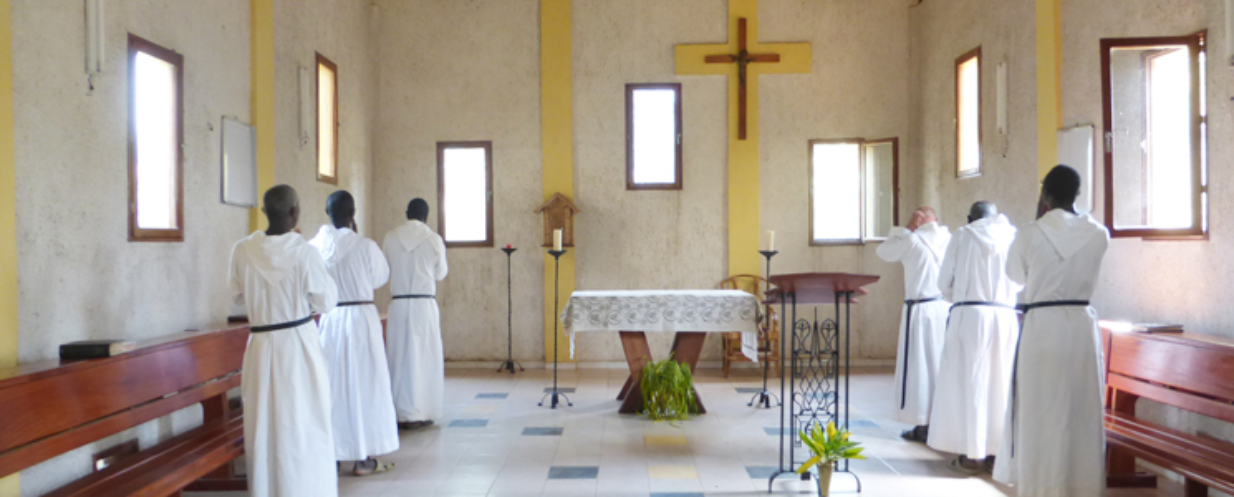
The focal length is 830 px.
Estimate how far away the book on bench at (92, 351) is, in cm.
375.0
